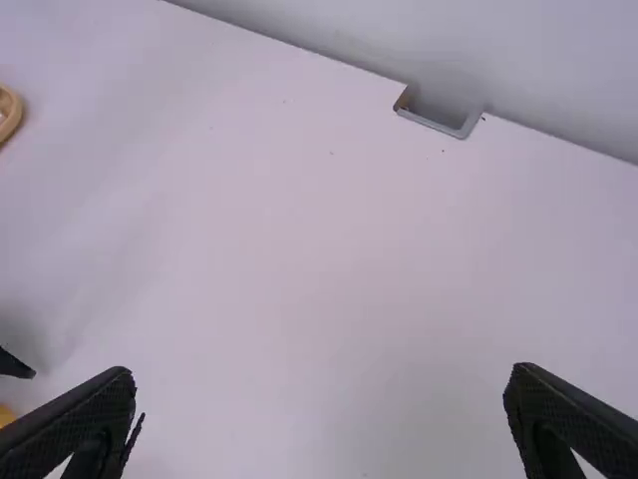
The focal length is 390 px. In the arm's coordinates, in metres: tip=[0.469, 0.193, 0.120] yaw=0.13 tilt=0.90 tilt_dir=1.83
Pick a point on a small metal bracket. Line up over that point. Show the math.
Small metal bracket: pixel (438, 122)
Going straight down, the gripper lands at: (367, 410)
Gap right in the image: about 0.068 m
Gap up in the image: about 0.214 m
Image right, in the arm's axes = (cos(yaw), sin(yaw)) = (cos(0.13), sin(0.13)) = (0.992, 0.130)
Image up, in the arm's axes = (-sin(yaw), cos(yaw)) = (-0.130, 0.992)
Move = gap right * image right + gap up * image up = 0.068 * (0.992, 0.130) + 0.214 * (-0.130, 0.992) = (0.040, 0.221) m
Goal = tip + move = (0.469, 0.193) + (0.040, 0.221) = (0.509, 0.414) m
Distance to move = sqrt(0.040^2 + 0.221^2) = 0.225 m
Lined up before moving (within 0.02 m)? 0.225 >= 0.02, so no
